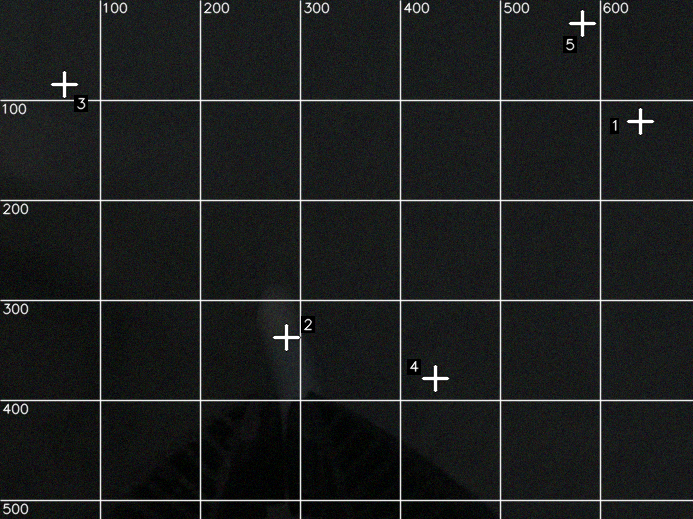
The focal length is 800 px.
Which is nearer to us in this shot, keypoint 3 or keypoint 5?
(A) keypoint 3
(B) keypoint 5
(A)
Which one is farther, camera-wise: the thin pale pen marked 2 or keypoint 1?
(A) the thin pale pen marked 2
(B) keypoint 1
(B)
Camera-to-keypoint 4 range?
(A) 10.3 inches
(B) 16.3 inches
(A)
